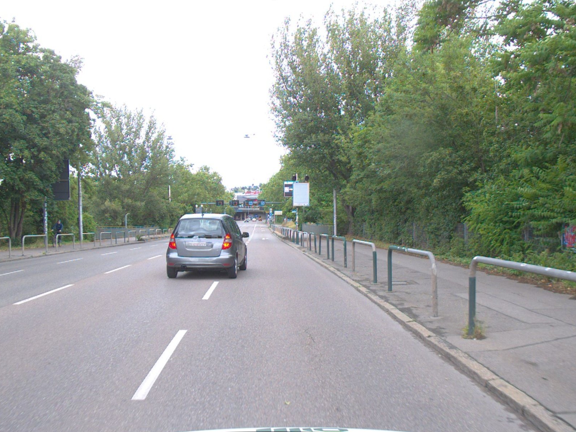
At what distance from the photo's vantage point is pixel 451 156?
22.5m

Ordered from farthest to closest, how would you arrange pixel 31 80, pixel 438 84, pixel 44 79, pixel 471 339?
pixel 31 80 > pixel 44 79 > pixel 438 84 > pixel 471 339

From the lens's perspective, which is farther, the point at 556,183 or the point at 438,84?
the point at 438,84

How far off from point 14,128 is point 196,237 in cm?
2363

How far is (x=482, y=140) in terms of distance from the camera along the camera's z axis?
21642mm

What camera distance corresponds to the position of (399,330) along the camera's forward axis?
26.4 feet

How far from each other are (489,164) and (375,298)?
13025 mm

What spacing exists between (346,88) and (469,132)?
22380mm

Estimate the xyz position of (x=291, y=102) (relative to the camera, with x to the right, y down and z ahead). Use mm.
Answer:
(272, -8767, 47161)

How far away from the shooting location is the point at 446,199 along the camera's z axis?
23.7 meters

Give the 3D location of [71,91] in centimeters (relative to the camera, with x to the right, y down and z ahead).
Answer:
(-1269, -693, 3360)

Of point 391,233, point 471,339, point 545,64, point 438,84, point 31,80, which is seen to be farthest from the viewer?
point 31,80

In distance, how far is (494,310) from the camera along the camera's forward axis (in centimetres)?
895

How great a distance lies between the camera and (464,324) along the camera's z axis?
7939 mm

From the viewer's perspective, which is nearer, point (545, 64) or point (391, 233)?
point (545, 64)

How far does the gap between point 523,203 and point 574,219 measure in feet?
9.16

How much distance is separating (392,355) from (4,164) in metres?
30.0

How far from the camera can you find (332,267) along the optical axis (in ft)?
58.0

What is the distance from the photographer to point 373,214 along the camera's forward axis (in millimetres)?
40060

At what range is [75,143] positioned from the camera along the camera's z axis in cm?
3579

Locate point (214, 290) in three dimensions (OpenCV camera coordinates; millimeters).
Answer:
(-1515, 1469, 11971)

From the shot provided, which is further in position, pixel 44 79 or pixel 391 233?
pixel 44 79

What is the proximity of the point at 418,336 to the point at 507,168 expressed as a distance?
13018 mm
